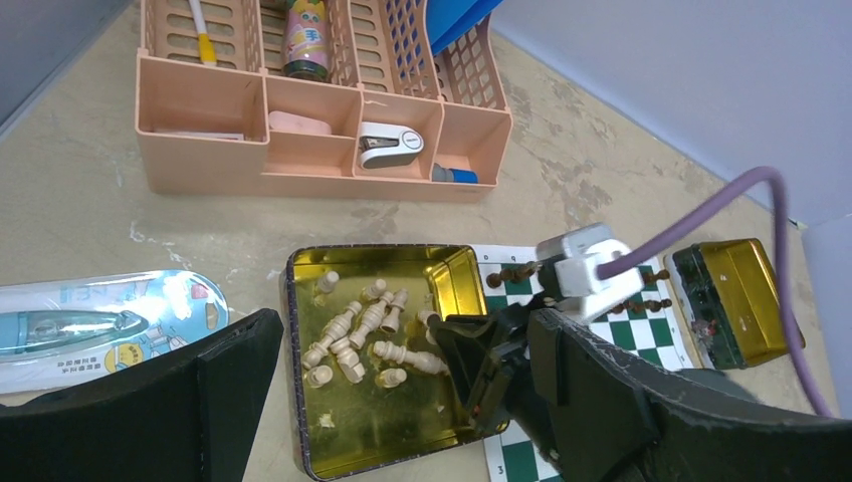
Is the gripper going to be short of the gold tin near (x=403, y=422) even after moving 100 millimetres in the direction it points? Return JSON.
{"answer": false}
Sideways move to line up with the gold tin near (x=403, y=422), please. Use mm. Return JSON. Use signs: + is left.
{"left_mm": 17}
